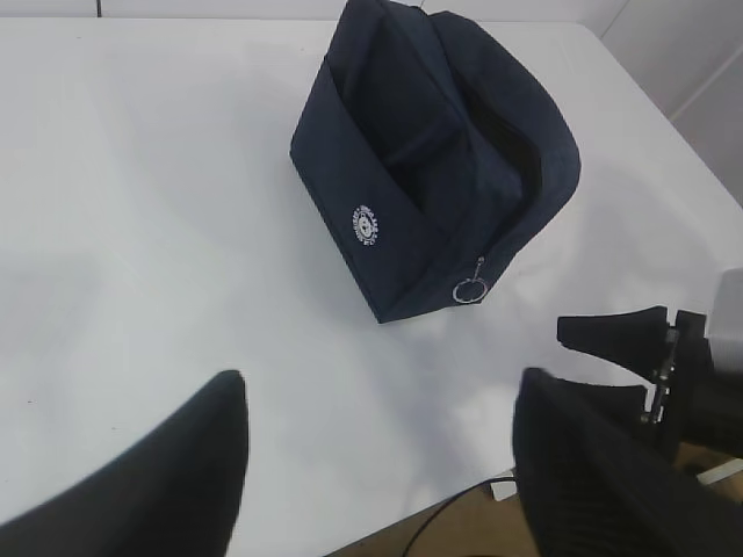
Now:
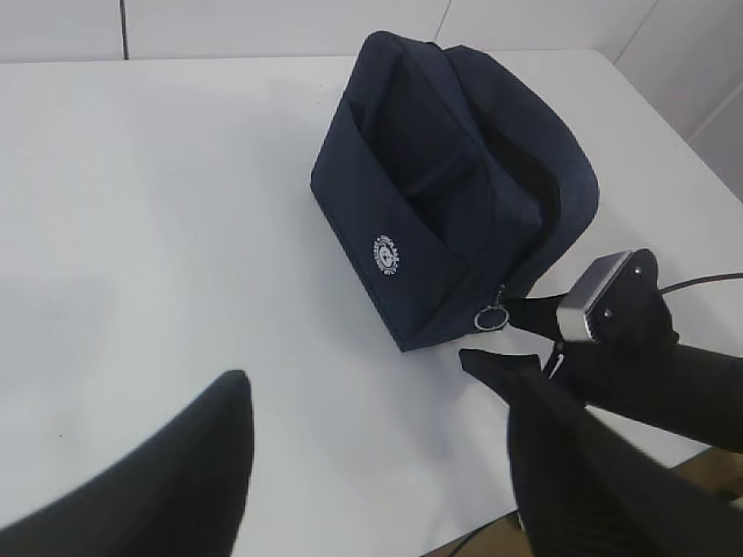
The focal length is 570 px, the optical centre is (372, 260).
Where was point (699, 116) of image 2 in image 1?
[683, 95]
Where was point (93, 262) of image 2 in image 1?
[63, 227]
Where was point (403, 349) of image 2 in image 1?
[381, 321]
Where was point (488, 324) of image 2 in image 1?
[466, 297]
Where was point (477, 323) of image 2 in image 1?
[456, 295]
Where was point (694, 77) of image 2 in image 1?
[680, 54]
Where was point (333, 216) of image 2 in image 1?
[313, 185]
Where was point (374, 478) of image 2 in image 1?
[349, 447]
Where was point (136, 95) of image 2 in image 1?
[109, 54]
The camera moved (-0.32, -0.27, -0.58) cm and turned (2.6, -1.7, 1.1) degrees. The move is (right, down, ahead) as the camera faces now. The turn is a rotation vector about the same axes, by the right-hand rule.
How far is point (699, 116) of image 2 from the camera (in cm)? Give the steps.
In image 1: (683, 95)
Lens distortion: small
Without the rotation = (683, 95) rotated by (-2.6, 1.7, -1.1) degrees = (698, 114)
Shift in y = 114 − 116 = -2 px, too small to triangulate
Estimated depth ≈ 132.9 cm
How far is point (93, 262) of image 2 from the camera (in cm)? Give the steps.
In image 1: (63, 227)
Lens distortion: small
Without the rotation = (63, 227) rotated by (-2.6, 1.7, -1.1) degrees = (85, 259)
Shift in x = 85 − 93 = -8 px, too small to triangulate
Estimated depth ≈ 47.3 cm
